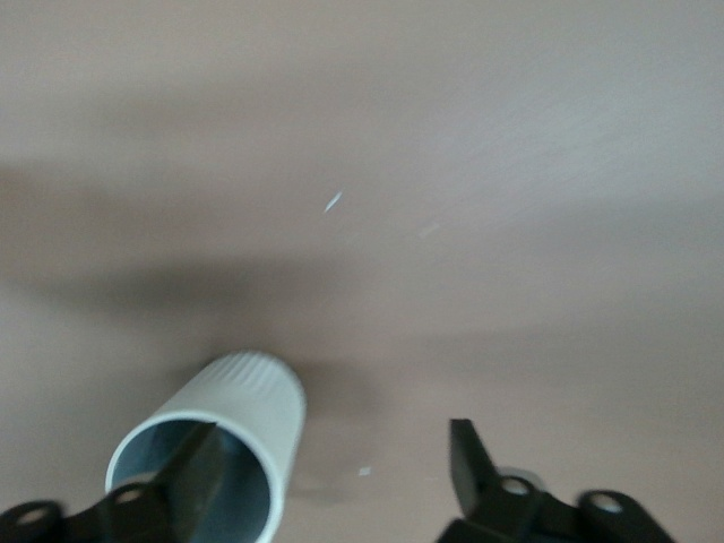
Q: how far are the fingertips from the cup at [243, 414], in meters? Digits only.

0.072

